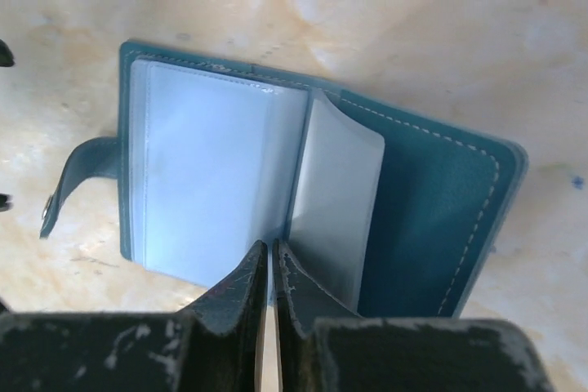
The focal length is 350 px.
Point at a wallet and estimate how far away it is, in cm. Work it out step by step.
Pixel: (254, 154)
Edge pixels: (111, 137), (489, 249)
Size in the image = sqrt((489 - 111)**2 + (249 - 137)**2) = 394 px
Actual size ~ 16.1 cm
Depth = focal length * actual size / size in the image = 350 * 16.1 / 394 = 14.3 cm
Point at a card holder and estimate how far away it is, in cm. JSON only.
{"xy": [453, 169], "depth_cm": 11.7}
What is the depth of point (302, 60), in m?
0.13
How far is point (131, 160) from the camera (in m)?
0.16
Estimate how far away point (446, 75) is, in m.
0.12
